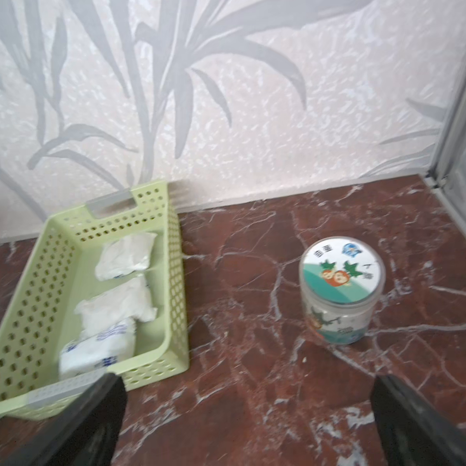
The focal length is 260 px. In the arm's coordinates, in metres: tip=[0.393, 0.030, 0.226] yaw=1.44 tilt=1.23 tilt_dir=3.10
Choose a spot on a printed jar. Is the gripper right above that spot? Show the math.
Printed jar: pixel (342, 269)
Going straight down, the gripper lands at: (300, 456)
Gap right in the image ≈ 0.067 m
Gap up in the image ≈ 0.136 m
Image right, in the arm's axes = (cos(yaw), sin(yaw)) = (cos(1.44), sin(1.44)) = (0.130, 0.991)
Image up, in the arm's axes = (-sin(yaw), cos(yaw)) = (-0.991, 0.130)
Move = gap right × image right + gap up × image up = 0.067 × (0.130, 0.991) + 0.136 × (-0.991, 0.130) = (-0.126, 0.084) m
Goal = tip + move = (0.393, 0.030) + (-0.126, 0.084) = (0.267, 0.114) m
Distance to move = √((-0.126)² + 0.084²) = 0.151 m
Lined up (within 0.02 m)? 0.151 ≥ 0.02, so no
